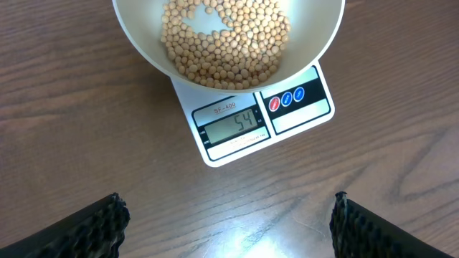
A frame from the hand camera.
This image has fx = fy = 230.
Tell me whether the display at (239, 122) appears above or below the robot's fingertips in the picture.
Above.
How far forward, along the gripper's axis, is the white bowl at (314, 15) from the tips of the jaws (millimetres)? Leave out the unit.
177
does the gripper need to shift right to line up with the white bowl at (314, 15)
Yes.
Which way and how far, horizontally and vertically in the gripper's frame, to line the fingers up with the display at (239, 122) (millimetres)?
right: 10 and down: 29
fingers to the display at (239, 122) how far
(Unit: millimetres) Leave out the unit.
154
